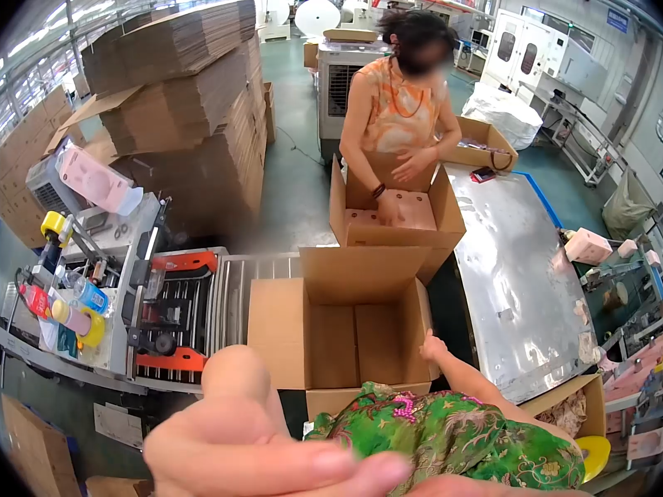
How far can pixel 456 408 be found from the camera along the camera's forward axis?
24.4cm

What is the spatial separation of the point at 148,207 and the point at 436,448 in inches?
42.68

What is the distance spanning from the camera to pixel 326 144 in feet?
6.989

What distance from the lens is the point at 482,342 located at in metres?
0.667

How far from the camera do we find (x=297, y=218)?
188.0 centimetres

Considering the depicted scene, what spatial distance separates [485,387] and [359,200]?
0.876 metres

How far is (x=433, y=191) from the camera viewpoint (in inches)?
38.32

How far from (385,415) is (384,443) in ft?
0.172

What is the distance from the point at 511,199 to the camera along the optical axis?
1066 mm

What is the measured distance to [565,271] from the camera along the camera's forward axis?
2.626 ft

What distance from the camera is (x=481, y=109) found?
2519 mm

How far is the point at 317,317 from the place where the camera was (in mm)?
997

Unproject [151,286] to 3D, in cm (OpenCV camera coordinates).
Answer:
(-64.4, 13.6, 74.4)

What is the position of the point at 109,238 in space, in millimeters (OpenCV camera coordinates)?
(-869, -39, 715)

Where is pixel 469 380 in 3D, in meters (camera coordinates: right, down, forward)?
(0.288, 0.278, 0.428)

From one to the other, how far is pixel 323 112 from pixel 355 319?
1.524 meters
